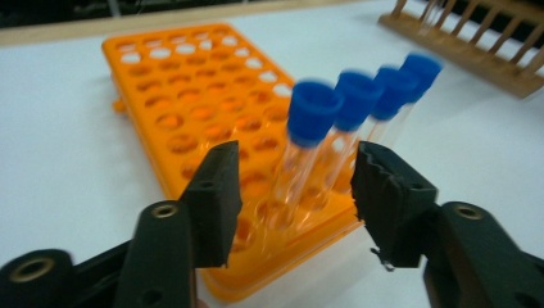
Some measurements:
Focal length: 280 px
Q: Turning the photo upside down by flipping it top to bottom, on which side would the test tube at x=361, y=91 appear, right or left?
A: Right
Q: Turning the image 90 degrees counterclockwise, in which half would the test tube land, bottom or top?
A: Top
